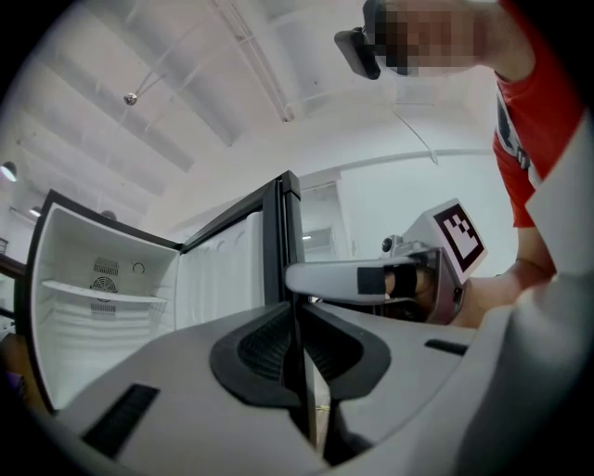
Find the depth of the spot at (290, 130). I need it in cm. Estimated at 179.5 cm.
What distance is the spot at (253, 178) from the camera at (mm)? Somewhere near 1710 mm.
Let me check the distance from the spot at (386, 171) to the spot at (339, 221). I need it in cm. Approximately 210.4 cm.
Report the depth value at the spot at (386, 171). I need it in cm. Around 118.9 cm.
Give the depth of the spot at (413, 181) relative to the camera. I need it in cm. 106.6 cm or so.
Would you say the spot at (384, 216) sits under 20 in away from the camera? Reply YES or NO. NO
